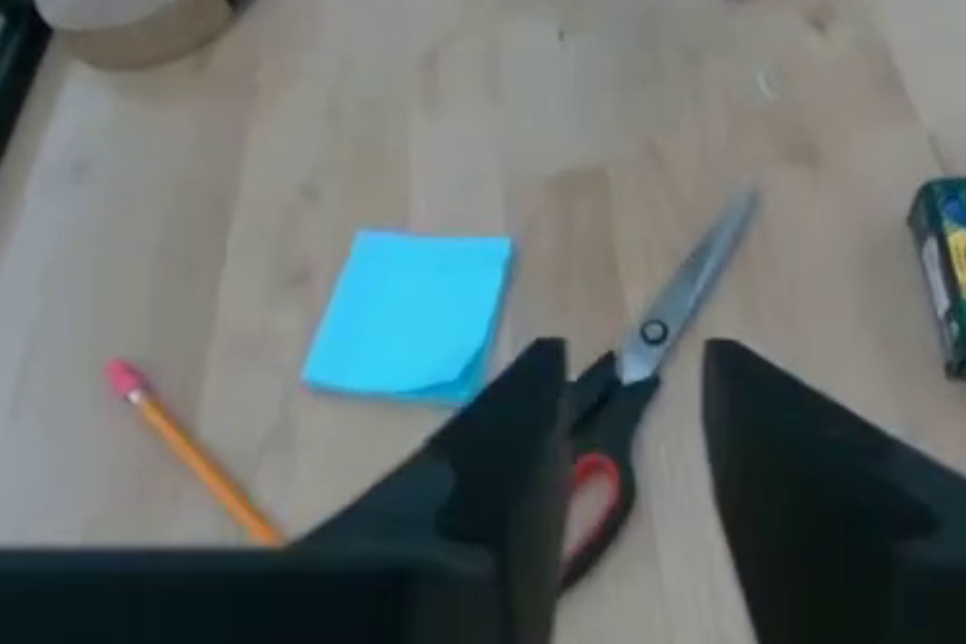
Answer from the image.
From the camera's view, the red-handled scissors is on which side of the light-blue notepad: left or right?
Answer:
right
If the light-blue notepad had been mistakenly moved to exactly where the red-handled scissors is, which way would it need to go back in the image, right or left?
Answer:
left
